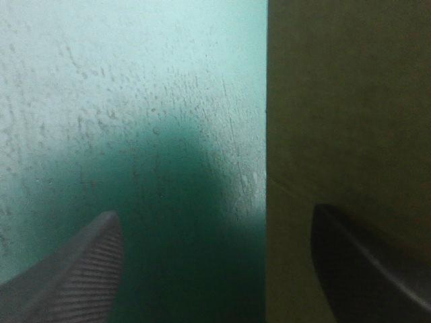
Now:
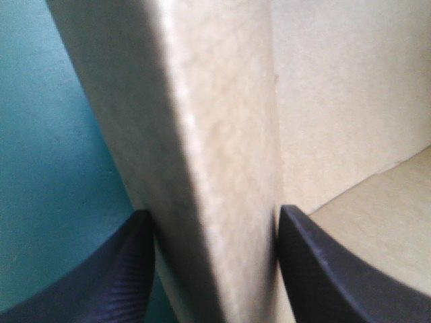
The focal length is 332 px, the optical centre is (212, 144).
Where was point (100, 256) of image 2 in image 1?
on the gripper
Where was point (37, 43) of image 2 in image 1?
out of view
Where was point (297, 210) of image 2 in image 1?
on the gripper
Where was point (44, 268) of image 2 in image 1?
out of view
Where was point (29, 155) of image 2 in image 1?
out of view
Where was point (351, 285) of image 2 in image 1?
on the gripper
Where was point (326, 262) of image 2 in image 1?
on the gripper
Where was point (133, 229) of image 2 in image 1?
on the gripper
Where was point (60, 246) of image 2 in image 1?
out of view
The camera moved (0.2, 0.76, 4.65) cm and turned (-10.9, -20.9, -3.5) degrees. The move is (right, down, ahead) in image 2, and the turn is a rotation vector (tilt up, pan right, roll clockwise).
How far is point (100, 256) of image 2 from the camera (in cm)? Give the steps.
Match in image 1: it moves with the camera, so can't triangulate
Estimated depth ≈ 8.6 cm
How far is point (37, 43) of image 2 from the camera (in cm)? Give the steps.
Match in image 1: out of view, so can't triangulate
Estimated depth ≈ 23.5 cm
